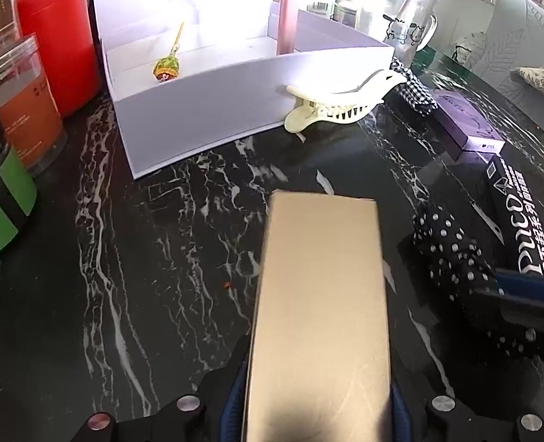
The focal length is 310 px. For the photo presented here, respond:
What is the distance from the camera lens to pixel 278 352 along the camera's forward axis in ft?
0.282

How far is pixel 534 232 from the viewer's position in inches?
5.67

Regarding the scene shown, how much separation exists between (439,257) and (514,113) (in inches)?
13.31

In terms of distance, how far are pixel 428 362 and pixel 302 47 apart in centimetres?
35.0

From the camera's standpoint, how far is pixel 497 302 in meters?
0.102

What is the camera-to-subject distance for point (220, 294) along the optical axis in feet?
0.462

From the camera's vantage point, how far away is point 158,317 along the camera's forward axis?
13.3 centimetres

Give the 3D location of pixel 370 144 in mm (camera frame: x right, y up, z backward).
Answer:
(71, 59, -219)

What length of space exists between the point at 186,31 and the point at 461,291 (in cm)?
39.0

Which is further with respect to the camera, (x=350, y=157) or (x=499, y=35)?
(x=499, y=35)

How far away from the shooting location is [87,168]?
20.6 centimetres

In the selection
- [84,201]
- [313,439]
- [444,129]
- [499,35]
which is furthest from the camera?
[499,35]

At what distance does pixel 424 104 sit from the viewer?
0.243 meters

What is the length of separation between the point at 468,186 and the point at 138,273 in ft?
0.737

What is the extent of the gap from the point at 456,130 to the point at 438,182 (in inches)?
2.95

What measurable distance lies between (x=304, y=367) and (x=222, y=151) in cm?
16.2

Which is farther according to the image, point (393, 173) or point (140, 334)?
point (393, 173)

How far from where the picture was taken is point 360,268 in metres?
0.104

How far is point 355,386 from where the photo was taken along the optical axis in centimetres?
7.8

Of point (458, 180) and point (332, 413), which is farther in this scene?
point (458, 180)

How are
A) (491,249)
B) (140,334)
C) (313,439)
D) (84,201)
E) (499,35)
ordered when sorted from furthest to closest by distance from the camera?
1. (499,35)
2. (84,201)
3. (491,249)
4. (140,334)
5. (313,439)

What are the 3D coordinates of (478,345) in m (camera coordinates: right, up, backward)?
(0.102, -0.060, -0.120)

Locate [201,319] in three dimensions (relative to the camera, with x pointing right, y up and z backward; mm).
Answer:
(-33, -44, -133)
